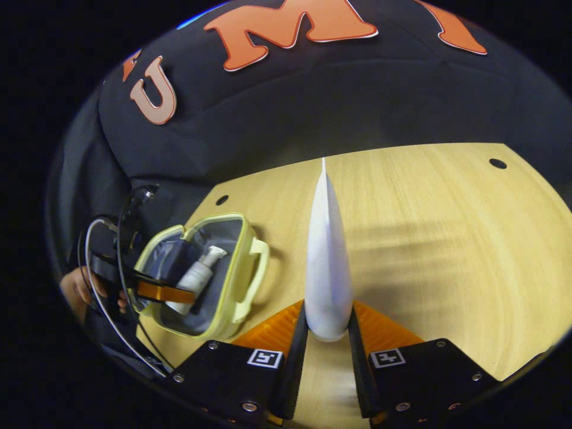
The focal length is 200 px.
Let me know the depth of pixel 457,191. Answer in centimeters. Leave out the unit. 26.5
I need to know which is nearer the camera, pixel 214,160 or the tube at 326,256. tube at 326,256
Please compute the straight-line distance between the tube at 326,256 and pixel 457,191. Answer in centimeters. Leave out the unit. 36.1
